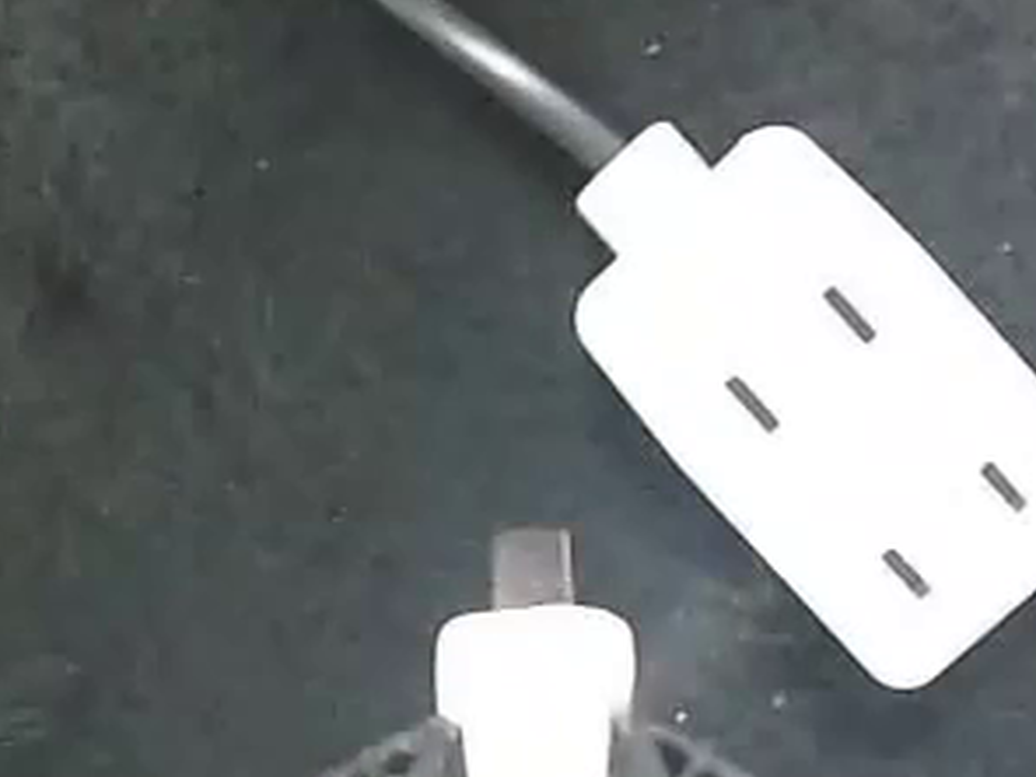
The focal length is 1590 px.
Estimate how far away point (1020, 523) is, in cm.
15.1
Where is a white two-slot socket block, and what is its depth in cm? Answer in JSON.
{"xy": [785, 334], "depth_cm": 15.0}
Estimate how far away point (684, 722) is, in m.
0.168
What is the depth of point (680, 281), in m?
0.150
